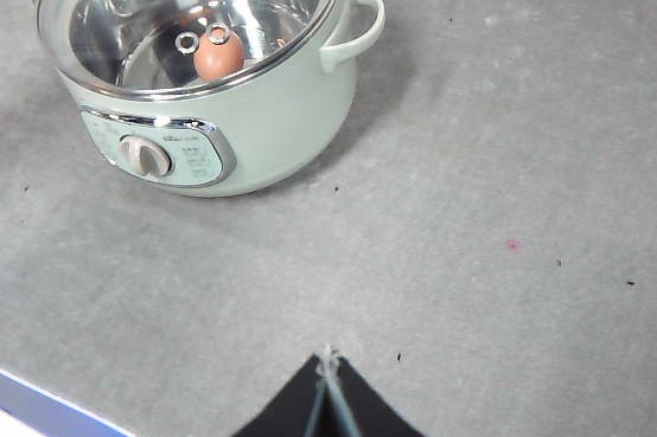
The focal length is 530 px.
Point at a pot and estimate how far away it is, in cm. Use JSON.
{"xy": [210, 111], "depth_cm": 37.6}
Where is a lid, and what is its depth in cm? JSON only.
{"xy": [180, 34], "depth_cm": 49.2}
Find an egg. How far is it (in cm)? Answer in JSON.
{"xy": [219, 58], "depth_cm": 43.5}
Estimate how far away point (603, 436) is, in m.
0.360
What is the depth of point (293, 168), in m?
0.455
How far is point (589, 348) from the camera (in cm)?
38.7
